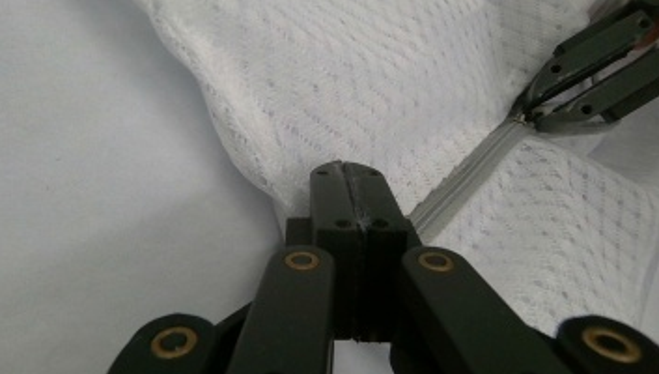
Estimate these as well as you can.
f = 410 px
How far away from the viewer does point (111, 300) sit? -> 82 mm
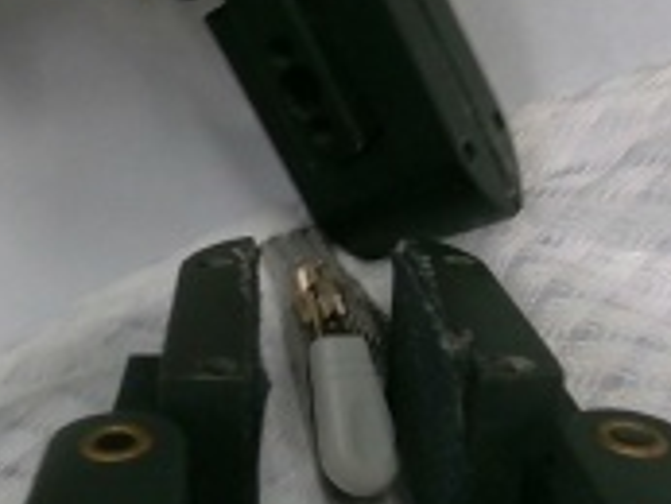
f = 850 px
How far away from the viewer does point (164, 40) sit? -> 148 mm
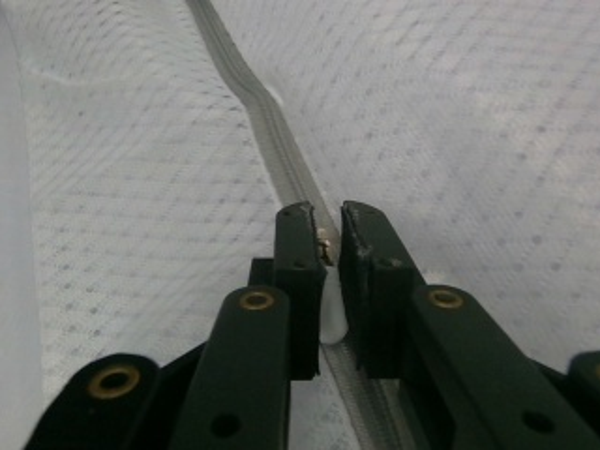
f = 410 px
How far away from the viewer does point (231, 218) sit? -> 125 mm
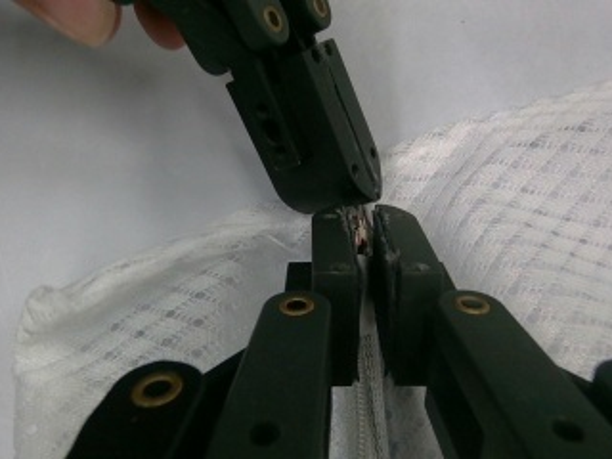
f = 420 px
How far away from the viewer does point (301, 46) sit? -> 90 mm
